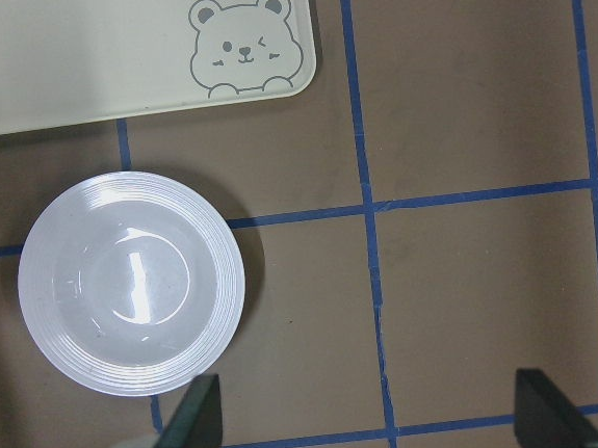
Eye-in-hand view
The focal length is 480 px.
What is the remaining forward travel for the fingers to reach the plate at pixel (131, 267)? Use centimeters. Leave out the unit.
33.6
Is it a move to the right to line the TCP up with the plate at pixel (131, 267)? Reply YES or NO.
NO
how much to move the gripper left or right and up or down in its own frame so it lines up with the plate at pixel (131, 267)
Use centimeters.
left: 21.6, down: 4.1
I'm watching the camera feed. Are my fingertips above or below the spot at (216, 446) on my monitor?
above
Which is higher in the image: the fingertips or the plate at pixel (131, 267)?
the plate at pixel (131, 267)
